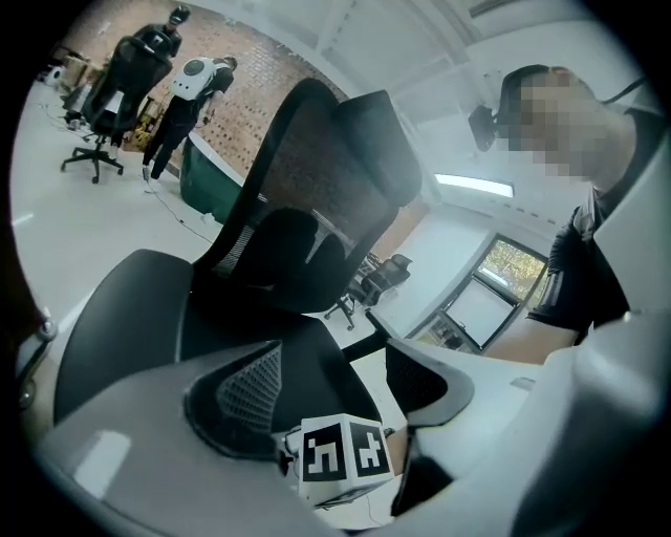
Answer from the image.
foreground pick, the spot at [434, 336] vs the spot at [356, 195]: The spot at [356, 195]
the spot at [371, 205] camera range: 0.48 meters
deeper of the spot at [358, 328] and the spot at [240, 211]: The spot at [358, 328]
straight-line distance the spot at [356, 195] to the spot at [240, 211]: 0.31 meters
